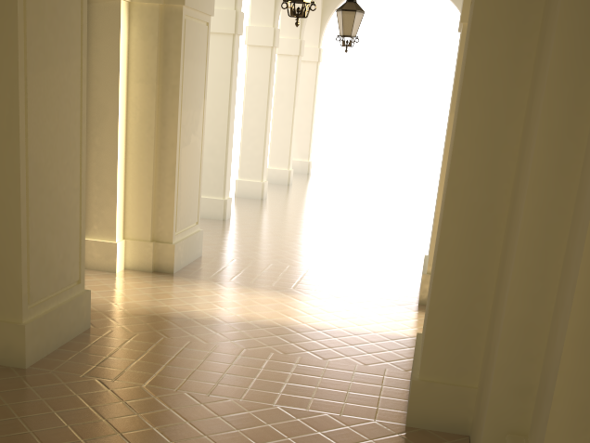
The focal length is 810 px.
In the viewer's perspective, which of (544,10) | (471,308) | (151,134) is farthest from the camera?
(151,134)

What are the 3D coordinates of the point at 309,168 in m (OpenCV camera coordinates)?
(0.47, -1.73, 28.15)

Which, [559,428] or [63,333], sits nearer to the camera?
[559,428]

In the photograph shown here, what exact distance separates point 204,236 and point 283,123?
987 cm

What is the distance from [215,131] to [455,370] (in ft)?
35.6

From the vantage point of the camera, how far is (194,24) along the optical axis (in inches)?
465

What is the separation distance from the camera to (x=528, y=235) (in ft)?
18.0

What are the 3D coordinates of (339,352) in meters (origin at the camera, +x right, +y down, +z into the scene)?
(0.48, 1.40, 8.68)

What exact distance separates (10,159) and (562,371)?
15.9 ft

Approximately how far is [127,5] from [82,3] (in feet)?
10.2

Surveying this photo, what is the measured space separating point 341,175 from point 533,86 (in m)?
22.5

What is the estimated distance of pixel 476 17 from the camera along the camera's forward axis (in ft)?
20.8

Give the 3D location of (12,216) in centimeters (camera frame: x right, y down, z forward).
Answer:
(-249, -4, 717)

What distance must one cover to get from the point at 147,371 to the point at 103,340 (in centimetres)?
103

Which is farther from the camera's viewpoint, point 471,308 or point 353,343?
point 353,343

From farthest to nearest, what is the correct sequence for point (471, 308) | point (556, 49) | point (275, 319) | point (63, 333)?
point (275, 319) > point (63, 333) > point (471, 308) > point (556, 49)

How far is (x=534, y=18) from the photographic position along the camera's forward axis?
627 centimetres

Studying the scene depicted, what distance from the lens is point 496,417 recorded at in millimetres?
5682

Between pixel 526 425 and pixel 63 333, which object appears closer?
pixel 526 425

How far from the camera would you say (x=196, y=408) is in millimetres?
6748

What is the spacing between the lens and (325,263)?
13.4 meters

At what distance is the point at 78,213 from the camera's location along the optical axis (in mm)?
8366

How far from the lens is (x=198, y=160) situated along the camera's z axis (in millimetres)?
12616
